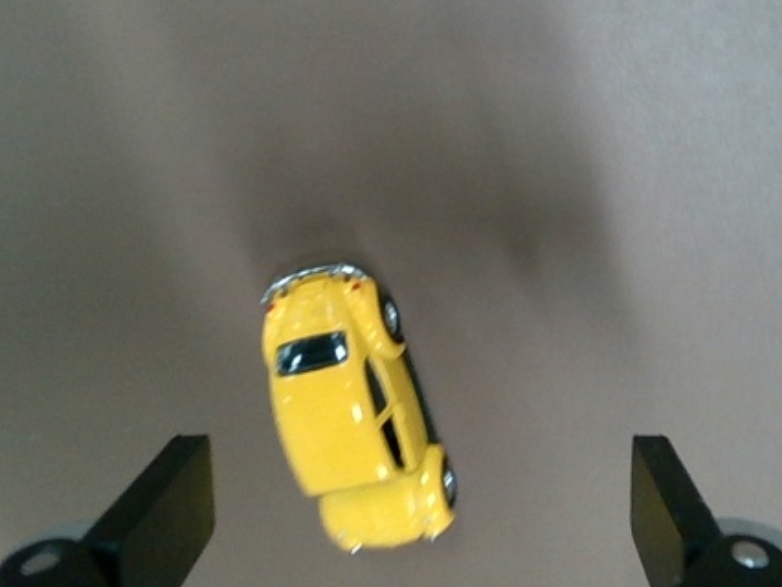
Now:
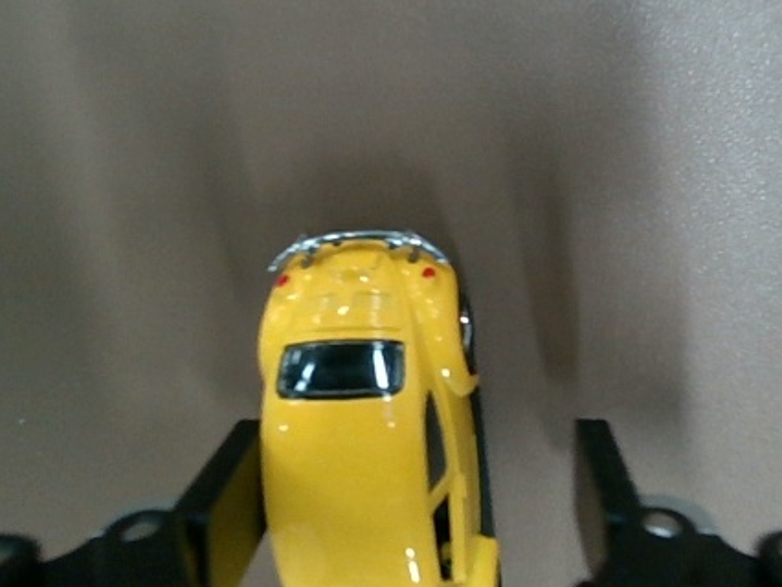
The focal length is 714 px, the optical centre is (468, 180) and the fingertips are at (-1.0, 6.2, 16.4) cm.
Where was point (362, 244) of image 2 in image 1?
[314, 277]
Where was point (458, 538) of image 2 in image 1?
[405, 444]
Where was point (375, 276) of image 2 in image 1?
[325, 294]
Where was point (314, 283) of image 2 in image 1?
[290, 305]
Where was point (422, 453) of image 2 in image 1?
[368, 396]
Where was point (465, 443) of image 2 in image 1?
[400, 384]
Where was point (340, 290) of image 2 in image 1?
[306, 307]
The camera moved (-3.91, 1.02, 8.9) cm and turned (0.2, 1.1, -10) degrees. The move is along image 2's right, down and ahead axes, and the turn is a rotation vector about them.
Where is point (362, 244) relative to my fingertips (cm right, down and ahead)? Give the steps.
Same point in image 1: (314, 277)
Lens distortion: small
Corrected for the turn = (314, 277) rotated by (-0.2, -1.1, 10) degrees = (285, 250)
Parallax in x = 285 - 362 = -77 px
Pixels from centre = 285 - 468 = -183 px
Depth = (focal length * move right - pixels from centre * move ahead) / parallax = (714 * (-3.91) - (-183) * 8.9) / (-77) = (-2791.74 - (-1628.7)) / (-77) = -1163.04 / (-77) = 15.1 cm
Right of the camera = (x - centre x) * depth / focal length = (362 - 468) * 15.1 / 714 = -2.2 cm
Down from the camera = (y - centre y) * depth / focal length = (244 - 180) * 15.1 / 714 = 1.4 cm
From the fingertips = (right, down, depth) - fingertips = (-2.2, 1.4, 15.1) - (-1.0, 6.2, 16.4) = (-1.2, -4.8, -1.3) cm
Between the fingers? no
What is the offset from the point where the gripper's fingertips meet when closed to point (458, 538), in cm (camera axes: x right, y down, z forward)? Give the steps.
Same point in image 1: (405, 444)
Lens distortion: small
Corrected for the turn = (405, 444) rotated by (-0.2, -1.1, 10) degrees = (346, 431)
Parallax in x = 346 - 458 = -112 px
Pixels from centre = 346 - 468 = -122 px
Depth = (focal length * move right - pixels from centre * move ahead) / parallax = (714 * (-3.91) - (-122) * 8.9) / (-112) = (-2791.74 - (-1085.8)) / (-112) = -1705.94 / (-112) = 15.2 cm
Right of the camera = (x - centre x) * depth / focal length = (458 - 468) * 15.2 / 714 = -0.2 cm
Down from the camera = (y - centre y) * depth / focal length = (538 - 180) * 15.2 / 714 = 7.6 cm
From the fingertips = (right, down, depth) - fingertips = (-0.2, 7.6, 15.2) - (-1.0, 6.2, 16.4) = (0.8, 1.4, -1.2) cm
Between the fingers? maybe
